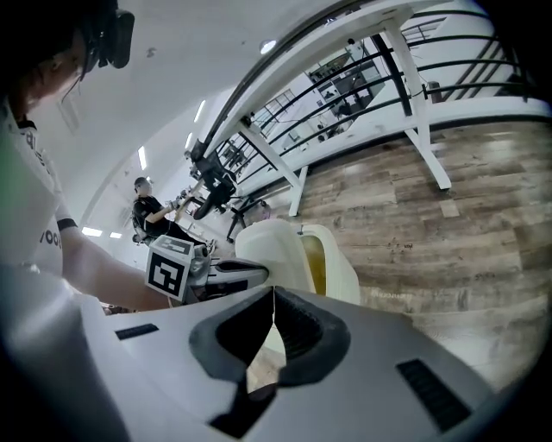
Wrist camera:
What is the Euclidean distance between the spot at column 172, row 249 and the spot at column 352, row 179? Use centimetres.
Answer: The distance of the spot at column 172, row 249 from the spot at column 352, row 179 is about 103.4 centimetres.
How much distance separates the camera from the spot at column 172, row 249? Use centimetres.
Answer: Along the camera's viewing axis, the spot at column 172, row 249 is 15.7 centimetres out.
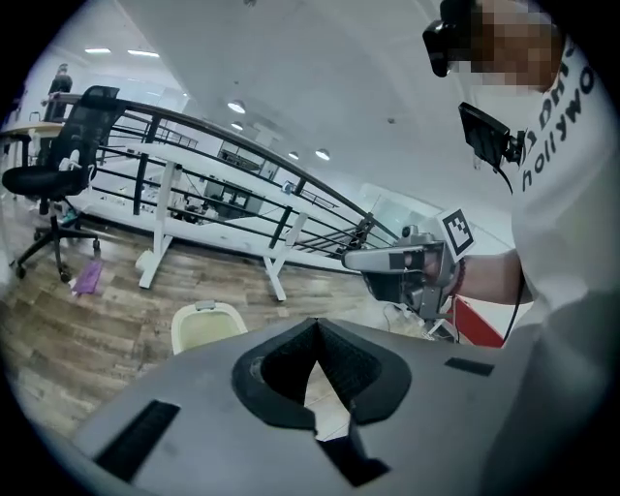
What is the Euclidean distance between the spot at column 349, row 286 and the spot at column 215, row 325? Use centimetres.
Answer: The distance of the spot at column 349, row 286 from the spot at column 215, row 325 is about 186.6 centimetres.
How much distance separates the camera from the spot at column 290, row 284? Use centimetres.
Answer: Along the camera's viewing axis, the spot at column 290, row 284 is 144.7 centimetres out.
